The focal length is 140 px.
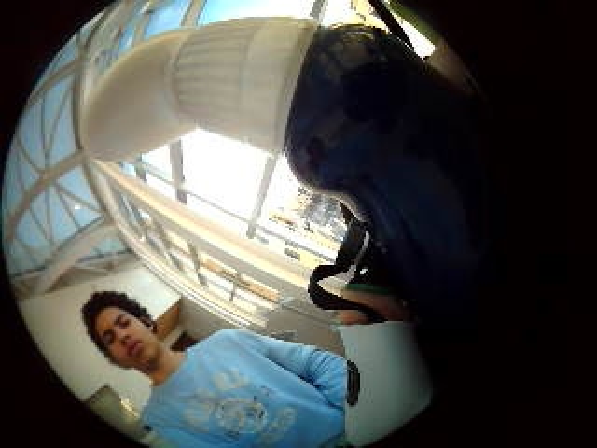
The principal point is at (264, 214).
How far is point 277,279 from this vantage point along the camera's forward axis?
1189mm

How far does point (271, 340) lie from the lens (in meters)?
0.36

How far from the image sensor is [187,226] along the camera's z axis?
4.286 ft

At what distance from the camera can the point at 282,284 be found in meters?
1.20

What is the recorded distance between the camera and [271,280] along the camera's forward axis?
122.5cm

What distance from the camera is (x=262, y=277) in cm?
124.1
